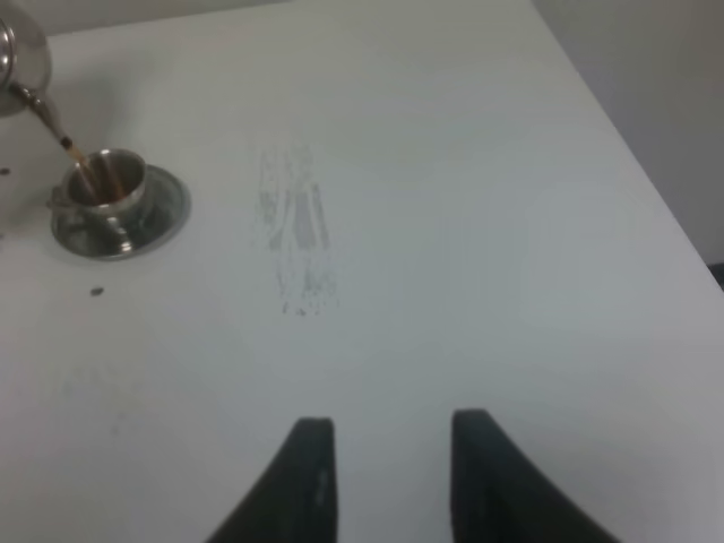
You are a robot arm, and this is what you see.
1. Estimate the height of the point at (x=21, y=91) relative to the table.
4.3 inches
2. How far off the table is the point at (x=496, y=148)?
0.0 inches
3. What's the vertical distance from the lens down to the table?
13.6 inches
